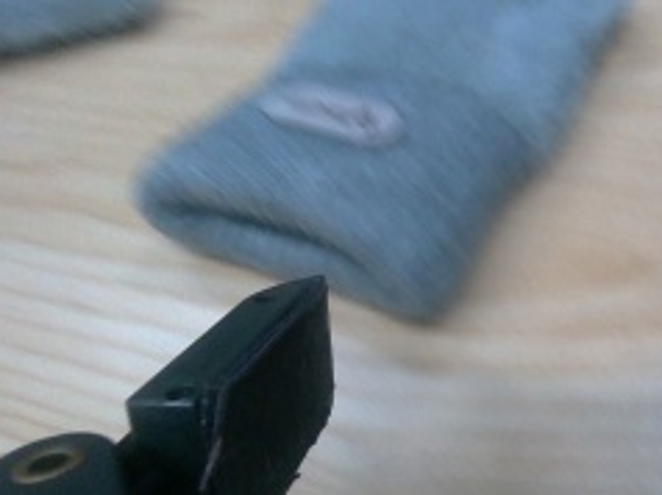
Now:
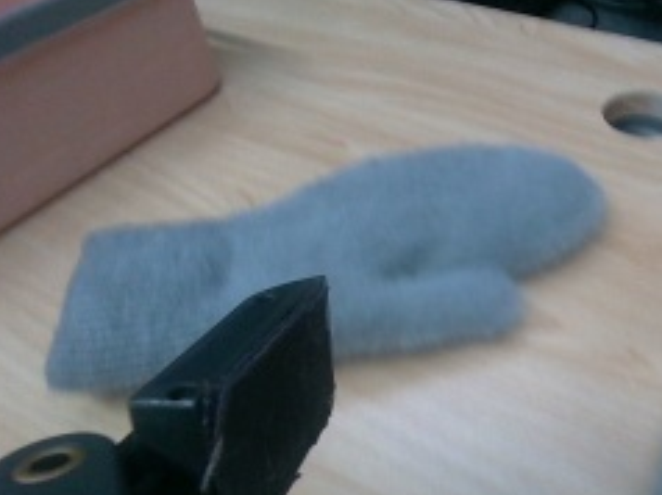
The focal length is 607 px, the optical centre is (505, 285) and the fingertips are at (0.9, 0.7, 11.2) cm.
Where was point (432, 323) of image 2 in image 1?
[45, 11]
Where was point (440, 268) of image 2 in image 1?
out of view
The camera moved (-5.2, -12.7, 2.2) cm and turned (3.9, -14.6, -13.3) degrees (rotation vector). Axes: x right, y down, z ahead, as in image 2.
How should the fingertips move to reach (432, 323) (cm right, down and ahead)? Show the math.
Match in image 1: (45, 11)
Lens distortion: small
With the camera's turn undone = (45, 11) rotated by (-3.9, 14.6, 13.3) degrees = (317, 23)
Parallax in y = 23 - 323 = -300 px
Pixels from centre = 23 - 285 = -262 px
Depth = (focal length * move down - pixels from centre * move ahead) / parallax = (607 * (-12.7) - (-262) * 2.2) / (-300) = (-7708.9 - (-576.4)) / (-300) = -7132.5 / (-300) = 23.8 cm
Right of the camera = (x - centre x) * depth / focal length = (432 - 505) * 23.8 / 607 = -2.9 cm
Down from the camera = (y - centre y) * depth / focal length = (323 - 285) * 23.8 / 607 = 1.5 cm
Offset = (right, down, depth) - fingertips = (-2.9, 1.5, 23.8) - (0.9, 0.7, 11.2) = (-3.8, 0.8, 12.6) cm
Between the fingers? no
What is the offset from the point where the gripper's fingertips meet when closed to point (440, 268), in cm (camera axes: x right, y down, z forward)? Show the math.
Match in image 1: out of view, so can't triangulate
Depth by eye ~ 25.1 cm
Right of the camera = (x - centre x) * depth / focal length = (440 - 505) * 25.1 / 607 = -2.7 cm
Down from the camera = (y - centre y) * depth / focal length = (268 - 285) * 25.1 / 607 = -0.7 cm
Offset = (right, down, depth) - fingertips = (-2.7, -0.7, 25.1) - (0.9, 0.7, 11.2) = (-3.6, -1.4, 13.9) cm
Between the fingers? no
